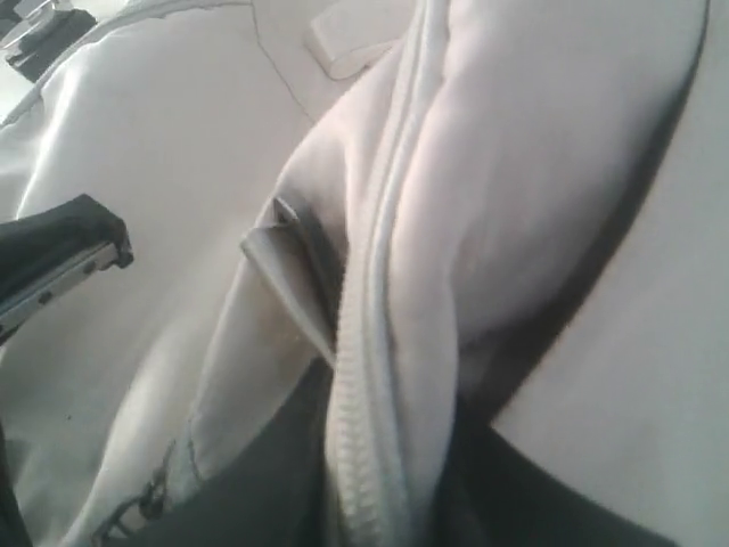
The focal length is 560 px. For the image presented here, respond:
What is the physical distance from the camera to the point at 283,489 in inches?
2.81

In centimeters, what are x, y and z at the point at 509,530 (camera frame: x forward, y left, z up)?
(6.0, -1.6, -3.0)

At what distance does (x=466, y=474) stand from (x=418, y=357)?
18 mm

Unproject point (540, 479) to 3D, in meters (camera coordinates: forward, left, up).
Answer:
(0.072, -0.023, -0.030)

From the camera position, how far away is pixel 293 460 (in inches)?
3.10

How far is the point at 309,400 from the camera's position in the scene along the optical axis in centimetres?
9.7

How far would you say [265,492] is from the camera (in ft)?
0.233

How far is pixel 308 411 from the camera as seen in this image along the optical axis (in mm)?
93

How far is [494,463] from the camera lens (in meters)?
0.077

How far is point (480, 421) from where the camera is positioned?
89 mm

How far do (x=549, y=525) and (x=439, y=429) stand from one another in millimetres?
24

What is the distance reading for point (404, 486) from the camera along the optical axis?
0.076 metres
